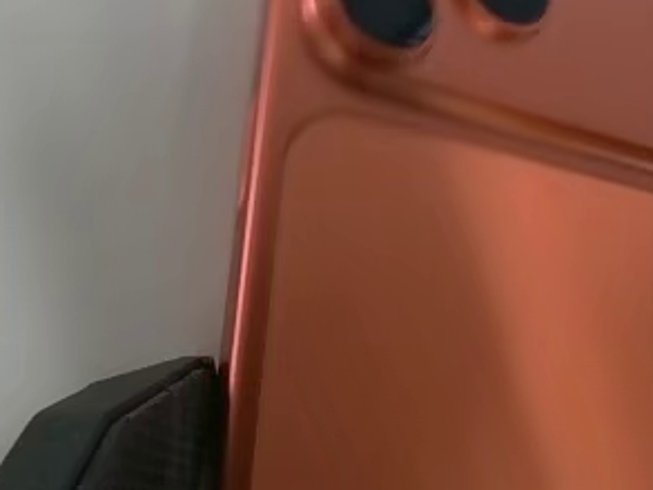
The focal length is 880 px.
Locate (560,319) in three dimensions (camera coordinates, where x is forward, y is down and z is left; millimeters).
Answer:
(108, 9, -29)

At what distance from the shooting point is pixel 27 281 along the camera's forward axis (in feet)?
0.339

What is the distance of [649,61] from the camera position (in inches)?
4.84

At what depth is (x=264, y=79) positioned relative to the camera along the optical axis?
0.340 ft

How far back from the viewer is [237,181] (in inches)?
4.62

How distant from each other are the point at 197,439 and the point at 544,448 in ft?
0.135

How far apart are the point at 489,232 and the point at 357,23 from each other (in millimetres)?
29

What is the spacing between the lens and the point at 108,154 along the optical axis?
110 millimetres

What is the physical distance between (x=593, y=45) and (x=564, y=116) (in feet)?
0.042

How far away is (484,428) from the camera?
10.1 centimetres

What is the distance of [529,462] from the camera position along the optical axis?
102mm

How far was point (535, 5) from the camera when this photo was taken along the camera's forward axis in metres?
0.115

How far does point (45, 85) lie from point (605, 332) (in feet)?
0.245

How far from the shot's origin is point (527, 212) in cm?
11.0

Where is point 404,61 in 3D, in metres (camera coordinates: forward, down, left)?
(0.107, -0.022, -0.010)

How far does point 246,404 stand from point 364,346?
0.015m

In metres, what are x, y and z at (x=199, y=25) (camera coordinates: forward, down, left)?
(0.120, -0.029, 0.016)

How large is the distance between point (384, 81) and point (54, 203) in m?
0.041
